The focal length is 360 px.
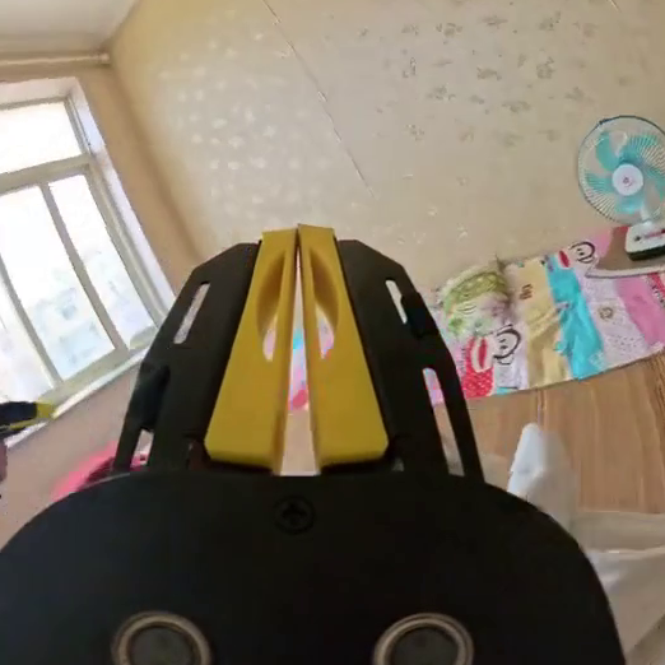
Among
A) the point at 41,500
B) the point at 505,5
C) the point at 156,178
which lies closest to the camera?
the point at 505,5

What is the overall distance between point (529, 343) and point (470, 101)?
1.002 metres

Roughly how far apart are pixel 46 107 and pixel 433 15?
2632mm

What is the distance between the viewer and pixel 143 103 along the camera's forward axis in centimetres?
187.9

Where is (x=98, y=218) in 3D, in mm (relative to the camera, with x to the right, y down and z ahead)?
(-1627, -719, 2033)

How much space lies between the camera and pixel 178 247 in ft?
7.448

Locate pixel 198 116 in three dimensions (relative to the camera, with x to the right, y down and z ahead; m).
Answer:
(-0.818, -1.295, 1.787)

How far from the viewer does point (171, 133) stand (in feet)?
6.317

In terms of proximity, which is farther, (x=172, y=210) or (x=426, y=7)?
(x=172, y=210)

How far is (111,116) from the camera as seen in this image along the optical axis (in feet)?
6.091

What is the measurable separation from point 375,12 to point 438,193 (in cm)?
89.0

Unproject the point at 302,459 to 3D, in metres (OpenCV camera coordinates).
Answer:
(-0.088, 0.416, 1.152)

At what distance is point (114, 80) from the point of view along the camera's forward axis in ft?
6.048

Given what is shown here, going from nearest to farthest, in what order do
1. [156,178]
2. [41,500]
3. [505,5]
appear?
[505,5] → [41,500] → [156,178]

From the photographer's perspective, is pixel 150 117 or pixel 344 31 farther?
pixel 150 117

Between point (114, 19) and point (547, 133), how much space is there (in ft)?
9.683

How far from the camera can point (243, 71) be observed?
1.526 meters

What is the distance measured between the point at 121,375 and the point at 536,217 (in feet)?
7.735

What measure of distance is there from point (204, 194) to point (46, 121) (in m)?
1.365

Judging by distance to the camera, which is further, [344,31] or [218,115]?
[218,115]

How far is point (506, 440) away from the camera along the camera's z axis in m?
0.857

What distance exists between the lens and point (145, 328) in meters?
2.300

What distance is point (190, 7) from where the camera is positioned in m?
1.381
